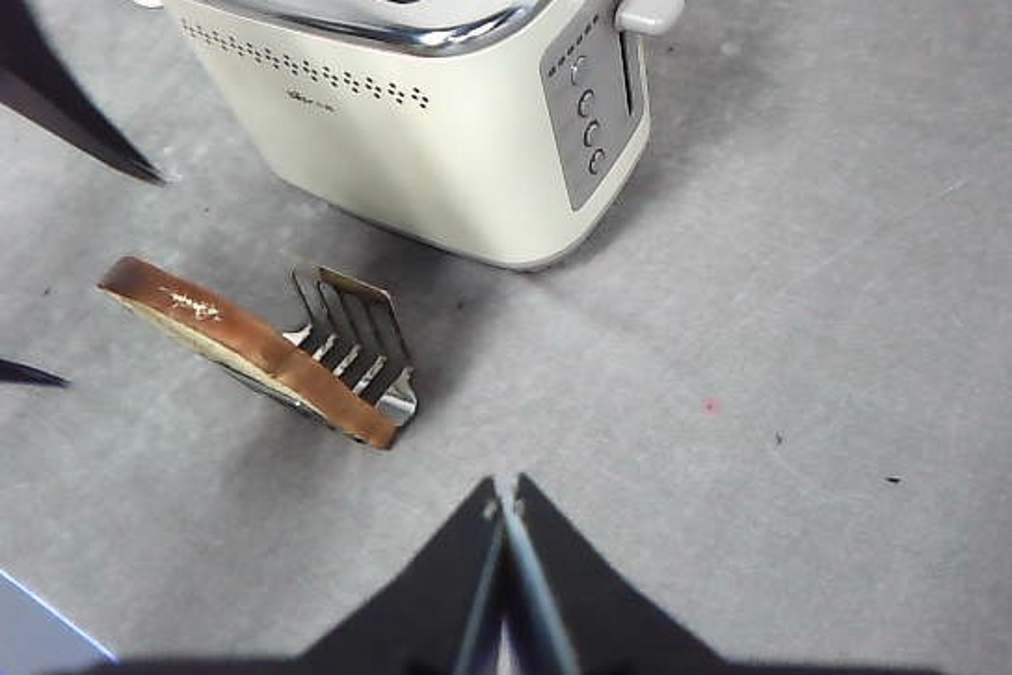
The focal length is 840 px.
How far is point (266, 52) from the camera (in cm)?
41.8
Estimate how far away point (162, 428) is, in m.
0.495
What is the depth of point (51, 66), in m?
0.329
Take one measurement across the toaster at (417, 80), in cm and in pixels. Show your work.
True span ≈ 24.0 cm
Endpoints: (214, 80), (644, 80)
Span in the image = 644 - 214 = 430 px
